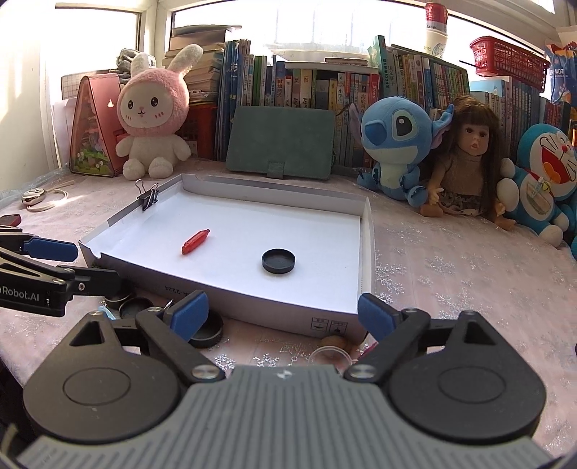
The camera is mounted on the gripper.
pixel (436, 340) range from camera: 0.077 meters
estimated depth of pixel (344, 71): 0.502 meters
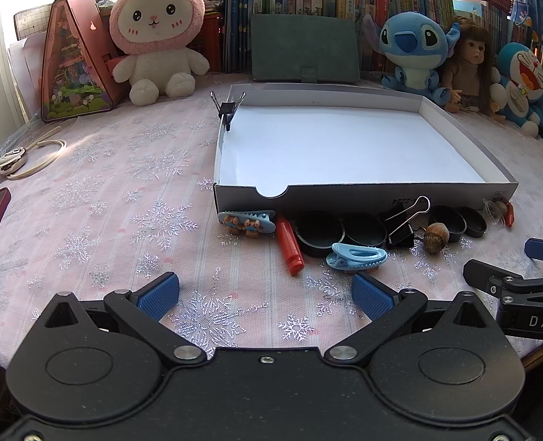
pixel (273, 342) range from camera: 0.131 meters
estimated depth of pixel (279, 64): 0.445 meters
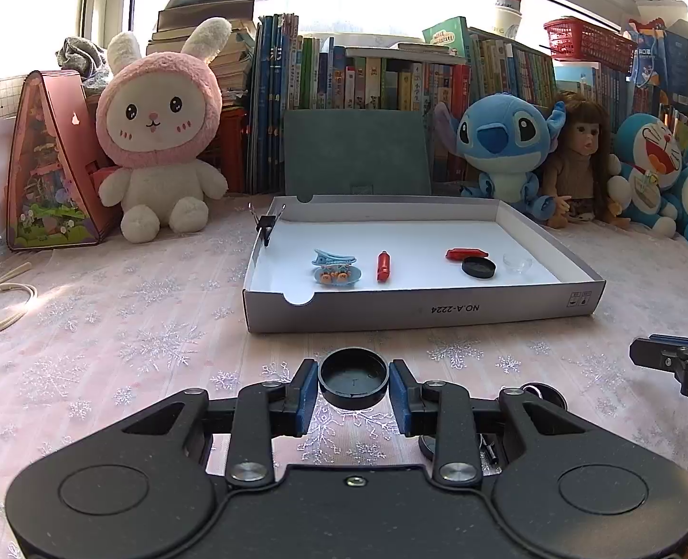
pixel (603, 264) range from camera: 0.370 meters
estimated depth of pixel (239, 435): 0.073 meters
